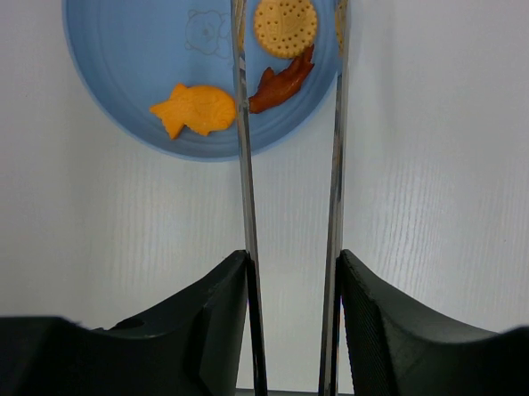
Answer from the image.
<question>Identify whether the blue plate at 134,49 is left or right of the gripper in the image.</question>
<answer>With the gripper as reference, the blue plate sits to the left.</answer>
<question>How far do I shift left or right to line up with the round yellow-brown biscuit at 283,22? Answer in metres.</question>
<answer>The sideways correction needed to align the end effector with the round yellow-brown biscuit at 283,22 is 0.007m to the left.</answer>
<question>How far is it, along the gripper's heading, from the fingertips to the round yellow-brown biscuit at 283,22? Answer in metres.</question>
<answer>The approach-axis offset between the TCP and the round yellow-brown biscuit at 283,22 is 0.189m.</answer>
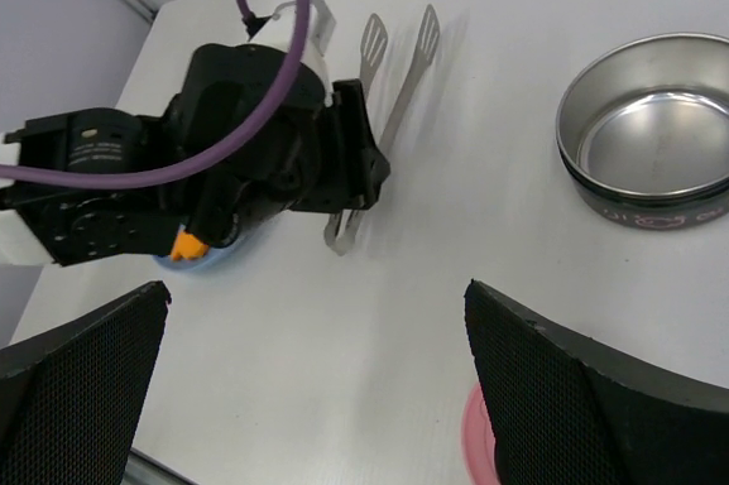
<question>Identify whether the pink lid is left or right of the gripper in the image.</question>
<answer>With the gripper as reference, the pink lid sits to the right.</answer>
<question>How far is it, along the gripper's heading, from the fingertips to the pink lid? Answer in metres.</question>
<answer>The approach-axis offset between the TCP and the pink lid is 0.021m.</answer>
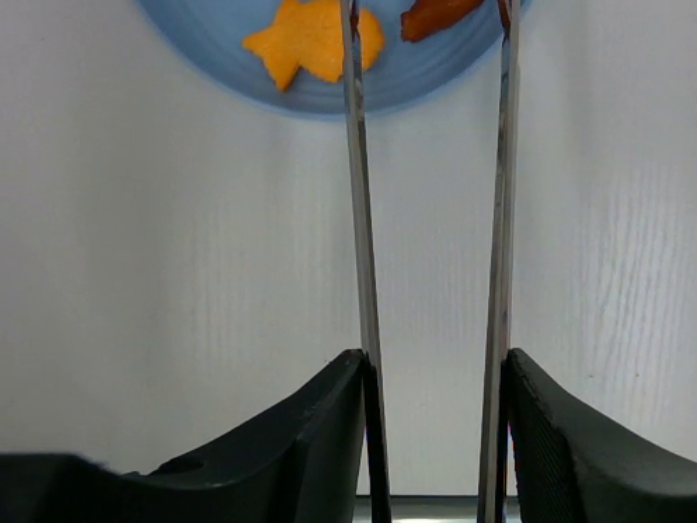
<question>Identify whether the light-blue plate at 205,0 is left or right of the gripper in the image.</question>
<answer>With the gripper as reference, the light-blue plate sits to the left.</answer>
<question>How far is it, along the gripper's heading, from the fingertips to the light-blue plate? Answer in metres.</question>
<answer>The approach-axis offset between the TCP and the light-blue plate is 0.184m.</answer>
